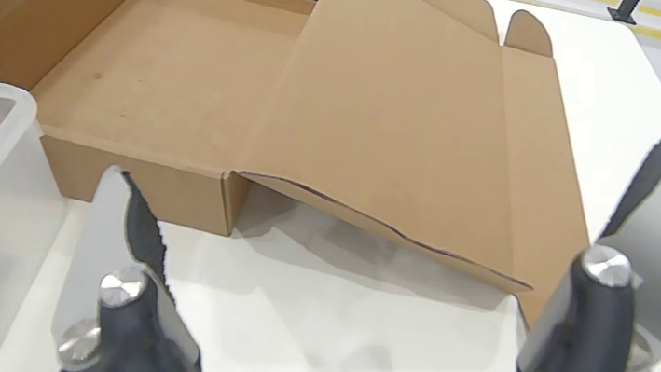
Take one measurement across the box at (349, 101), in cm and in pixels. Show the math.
Actual span ≈ 48.2 cm
Opposite edges: (13, 9), (572, 163)
Span in pixels = √((572 - 13)² + (163 - 9)²) = 580 px
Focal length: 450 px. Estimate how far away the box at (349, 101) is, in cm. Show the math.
Depth = focal length × actual span / span in pixels = 450 × 48.2 / 580 = 37.4 cm
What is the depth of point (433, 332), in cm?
28.3
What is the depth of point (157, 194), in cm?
27.7
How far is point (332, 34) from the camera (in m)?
0.373
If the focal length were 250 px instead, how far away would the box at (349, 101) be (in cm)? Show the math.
Depth = focal length × actual span / span in pixels = 250 × 48.2 / 580 = 20.8 cm
